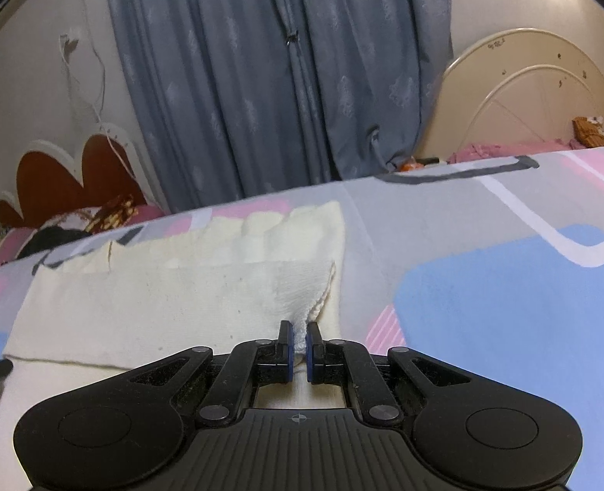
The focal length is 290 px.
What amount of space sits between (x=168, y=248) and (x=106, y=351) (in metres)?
0.13

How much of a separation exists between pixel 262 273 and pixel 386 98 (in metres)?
0.98

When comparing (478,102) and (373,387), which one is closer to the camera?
(373,387)

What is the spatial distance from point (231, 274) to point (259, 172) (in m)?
0.99

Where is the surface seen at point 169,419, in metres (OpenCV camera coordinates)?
(-0.028, 0.037, 0.048)

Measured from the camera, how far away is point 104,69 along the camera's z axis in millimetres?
904

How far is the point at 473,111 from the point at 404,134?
0.39 metres

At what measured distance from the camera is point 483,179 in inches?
11.06

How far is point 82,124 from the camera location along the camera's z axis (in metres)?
1.01

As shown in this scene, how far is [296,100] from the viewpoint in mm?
1016

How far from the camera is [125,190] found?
116.4 centimetres

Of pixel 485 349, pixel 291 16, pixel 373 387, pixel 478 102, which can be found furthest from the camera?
pixel 478 102

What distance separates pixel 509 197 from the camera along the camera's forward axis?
24.2 centimetres

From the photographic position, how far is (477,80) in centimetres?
91.3

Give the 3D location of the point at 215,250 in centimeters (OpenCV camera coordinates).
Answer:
(-8.0, 0.4, 25.9)

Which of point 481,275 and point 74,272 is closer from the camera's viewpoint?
point 481,275

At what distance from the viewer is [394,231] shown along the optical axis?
0.23 meters

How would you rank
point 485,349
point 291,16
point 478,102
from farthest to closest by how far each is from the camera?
point 478,102, point 291,16, point 485,349

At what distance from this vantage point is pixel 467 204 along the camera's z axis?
0.805 ft

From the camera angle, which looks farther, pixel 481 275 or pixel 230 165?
pixel 230 165

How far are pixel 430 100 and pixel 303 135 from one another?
0.52m

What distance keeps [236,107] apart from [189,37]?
353mm

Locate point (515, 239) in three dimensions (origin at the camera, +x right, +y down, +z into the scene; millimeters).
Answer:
(178, -7, 193)
